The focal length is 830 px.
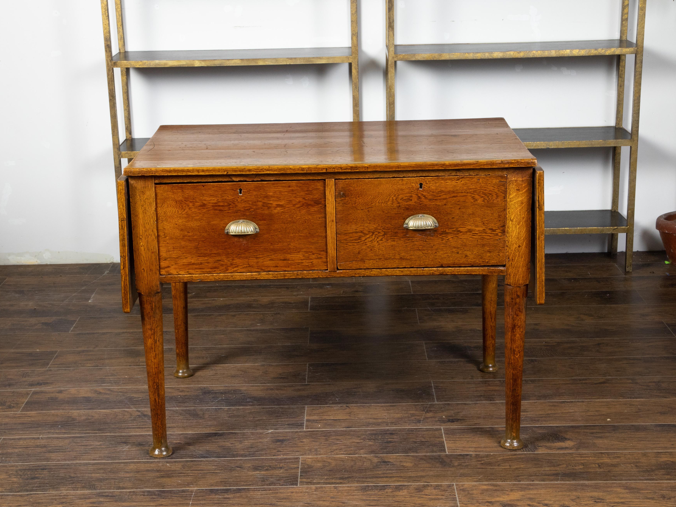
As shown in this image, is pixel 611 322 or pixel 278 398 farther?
pixel 611 322

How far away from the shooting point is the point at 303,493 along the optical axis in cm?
227

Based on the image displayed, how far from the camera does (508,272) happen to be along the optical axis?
2.28 meters

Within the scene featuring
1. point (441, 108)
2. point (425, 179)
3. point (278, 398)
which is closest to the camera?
point (425, 179)

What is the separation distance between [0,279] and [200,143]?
6.51ft

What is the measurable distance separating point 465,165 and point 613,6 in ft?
7.08

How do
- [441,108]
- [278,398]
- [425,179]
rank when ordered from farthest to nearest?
1. [441,108]
2. [278,398]
3. [425,179]

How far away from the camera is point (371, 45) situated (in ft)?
13.0

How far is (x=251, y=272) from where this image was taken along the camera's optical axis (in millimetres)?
2299

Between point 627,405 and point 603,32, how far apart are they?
2013mm

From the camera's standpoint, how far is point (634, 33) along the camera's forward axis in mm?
3932

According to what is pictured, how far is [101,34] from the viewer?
3921 millimetres

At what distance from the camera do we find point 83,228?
13.8ft

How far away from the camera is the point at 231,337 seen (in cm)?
330

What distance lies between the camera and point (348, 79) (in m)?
4.00

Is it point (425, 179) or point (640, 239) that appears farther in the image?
point (640, 239)

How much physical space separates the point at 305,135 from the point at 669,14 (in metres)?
2.24

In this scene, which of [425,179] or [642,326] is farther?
[642,326]

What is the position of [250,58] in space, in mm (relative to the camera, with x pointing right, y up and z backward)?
(-386, 857, -3634)

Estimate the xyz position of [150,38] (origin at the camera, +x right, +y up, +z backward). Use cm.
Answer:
(-89, 102, -393)

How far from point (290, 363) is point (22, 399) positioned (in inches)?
36.9

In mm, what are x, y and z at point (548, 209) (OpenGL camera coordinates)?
(1069, 221, -4203)

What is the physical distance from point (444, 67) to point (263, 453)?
2.25 meters
